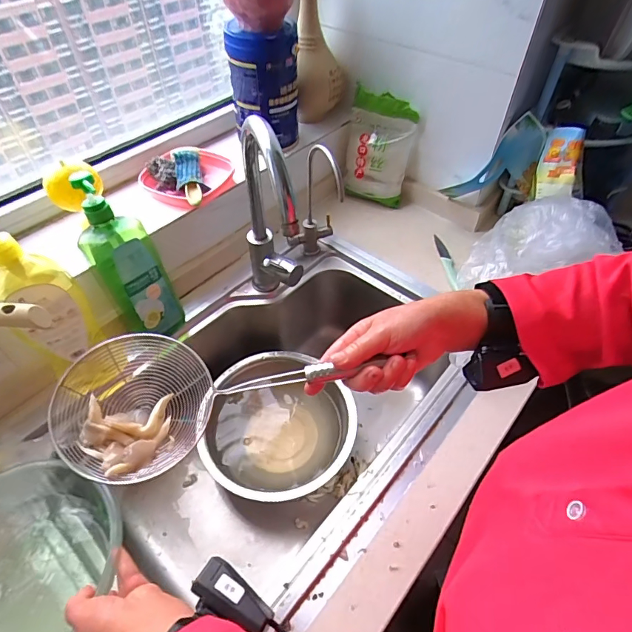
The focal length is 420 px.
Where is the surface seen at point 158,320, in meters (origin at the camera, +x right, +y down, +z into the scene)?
(-0.252, 0.006, 0.677)

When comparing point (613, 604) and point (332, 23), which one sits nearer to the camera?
point (613, 604)

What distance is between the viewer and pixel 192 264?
0.78m

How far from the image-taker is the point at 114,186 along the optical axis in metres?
0.77

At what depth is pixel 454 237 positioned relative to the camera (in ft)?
2.87

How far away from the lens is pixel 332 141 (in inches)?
35.29

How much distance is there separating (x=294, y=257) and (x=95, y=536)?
0.56 meters

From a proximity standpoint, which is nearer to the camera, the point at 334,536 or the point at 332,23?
the point at 334,536

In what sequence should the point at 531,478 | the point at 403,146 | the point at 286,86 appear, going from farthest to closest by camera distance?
the point at 403,146
the point at 286,86
the point at 531,478

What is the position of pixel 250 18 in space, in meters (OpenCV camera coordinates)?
(-0.106, -0.482, 0.686)

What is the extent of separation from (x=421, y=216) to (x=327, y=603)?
73.6 cm

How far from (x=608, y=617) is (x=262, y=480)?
2.021ft

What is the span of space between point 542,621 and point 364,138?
850 millimetres

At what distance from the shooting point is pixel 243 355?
2.718ft

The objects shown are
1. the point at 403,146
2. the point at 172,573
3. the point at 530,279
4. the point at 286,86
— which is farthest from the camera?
the point at 403,146

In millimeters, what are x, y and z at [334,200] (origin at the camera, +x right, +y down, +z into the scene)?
(41, -253, 932)

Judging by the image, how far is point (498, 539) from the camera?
291 millimetres

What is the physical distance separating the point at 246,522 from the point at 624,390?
0.63 m

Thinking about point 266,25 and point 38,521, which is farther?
point 266,25

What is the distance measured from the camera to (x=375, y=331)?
40.1cm

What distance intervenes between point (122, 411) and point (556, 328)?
44.1 cm

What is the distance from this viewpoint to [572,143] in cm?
71.3

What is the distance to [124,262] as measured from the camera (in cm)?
60.2
